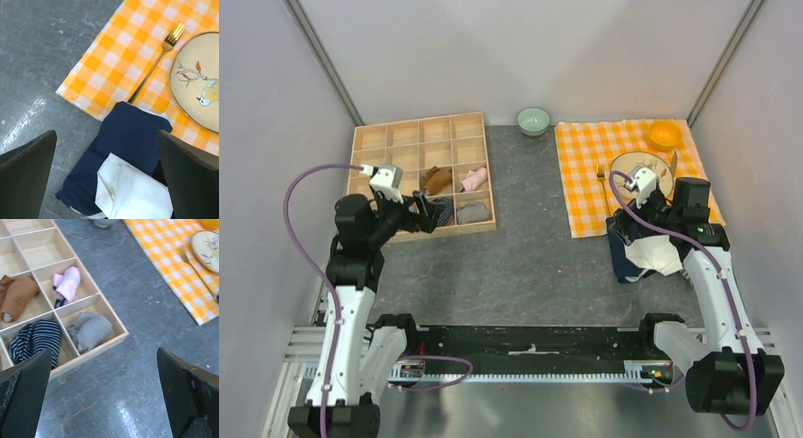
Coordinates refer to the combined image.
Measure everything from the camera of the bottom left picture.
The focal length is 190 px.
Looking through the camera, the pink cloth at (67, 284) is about 0.41 m away.
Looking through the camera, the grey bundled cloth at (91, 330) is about 0.36 m away.
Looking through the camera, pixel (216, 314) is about 0.53 m away.
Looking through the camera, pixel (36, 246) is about 0.48 m away.
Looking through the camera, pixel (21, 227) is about 0.51 m away.
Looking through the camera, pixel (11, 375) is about 0.09 m away.
